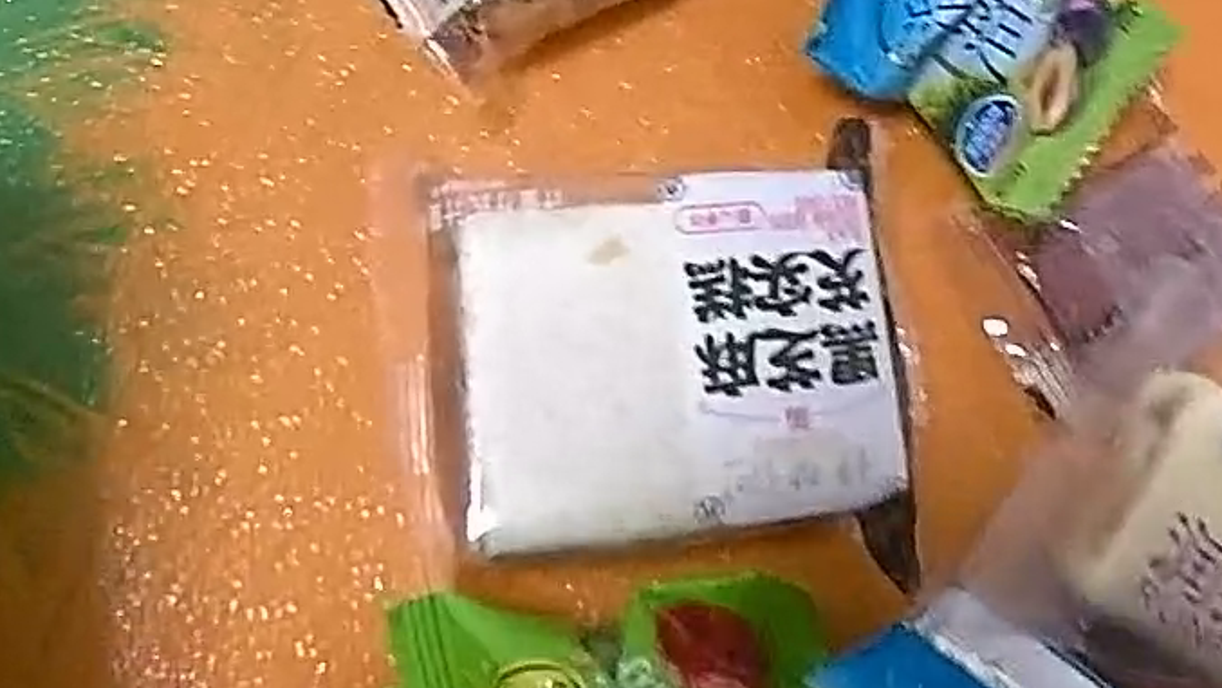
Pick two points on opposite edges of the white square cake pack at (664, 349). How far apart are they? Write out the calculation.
Physical size ≈ 5.0 cm
Endpoints: (655, 184), (676, 542)
Apparent size = sqrt((676 - 655)^2 + (542 - 184)^2) = 359 px
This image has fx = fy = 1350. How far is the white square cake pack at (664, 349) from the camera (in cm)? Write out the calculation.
Depth = focal length * physical size / apparent size = 1350 * 5.0 / 359 = 18.8 cm
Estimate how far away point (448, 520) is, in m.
0.20
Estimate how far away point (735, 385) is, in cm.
18.5
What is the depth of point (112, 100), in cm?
20.8
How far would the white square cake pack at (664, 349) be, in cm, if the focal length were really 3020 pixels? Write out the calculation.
Depth = focal length * physical size / apparent size = 3020 * 5.0 / 359 = 42.1 cm
